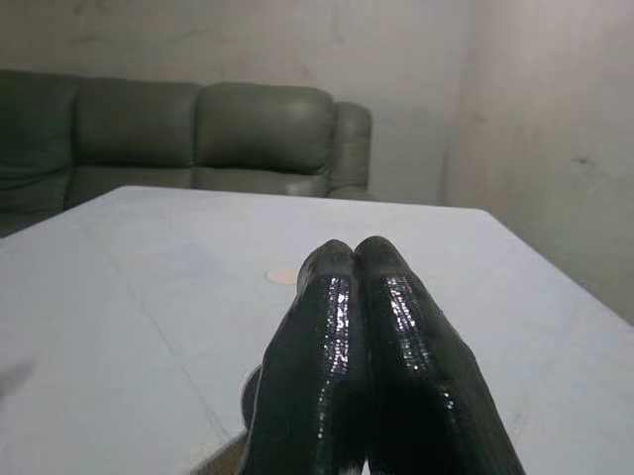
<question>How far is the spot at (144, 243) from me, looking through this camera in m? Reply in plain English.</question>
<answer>0.543 meters from the camera.</answer>
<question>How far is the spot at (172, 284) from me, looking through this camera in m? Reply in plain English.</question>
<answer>0.438 meters from the camera.</answer>
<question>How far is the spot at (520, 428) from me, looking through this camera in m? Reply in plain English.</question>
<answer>0.271 meters from the camera.</answer>
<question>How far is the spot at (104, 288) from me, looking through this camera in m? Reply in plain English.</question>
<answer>0.420 meters from the camera.</answer>
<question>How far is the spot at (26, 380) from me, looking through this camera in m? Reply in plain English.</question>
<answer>0.285 meters from the camera.</answer>
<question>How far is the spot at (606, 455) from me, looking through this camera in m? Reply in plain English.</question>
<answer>0.256 meters from the camera.</answer>
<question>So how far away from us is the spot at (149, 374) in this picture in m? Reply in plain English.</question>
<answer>0.299 meters.</answer>
